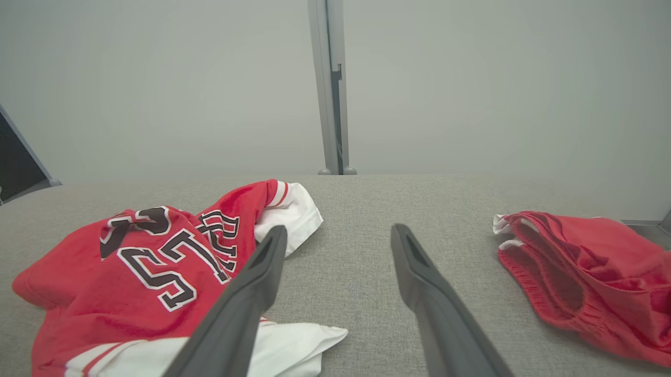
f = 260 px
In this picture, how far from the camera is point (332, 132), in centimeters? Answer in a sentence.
Looking through the camera, point (332, 132) is about 69.2 centimeters away.
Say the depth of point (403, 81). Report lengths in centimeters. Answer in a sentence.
Looking through the camera, point (403, 81) is about 60.5 centimeters away.
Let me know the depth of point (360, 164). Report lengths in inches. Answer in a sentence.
From where the picture was taken, point (360, 164) is about 28.9 inches away.
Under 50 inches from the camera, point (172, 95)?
yep
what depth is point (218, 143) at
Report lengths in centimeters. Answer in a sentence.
Looking through the camera, point (218, 143) is about 73.2 centimeters away.
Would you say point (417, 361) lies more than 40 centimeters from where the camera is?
nope
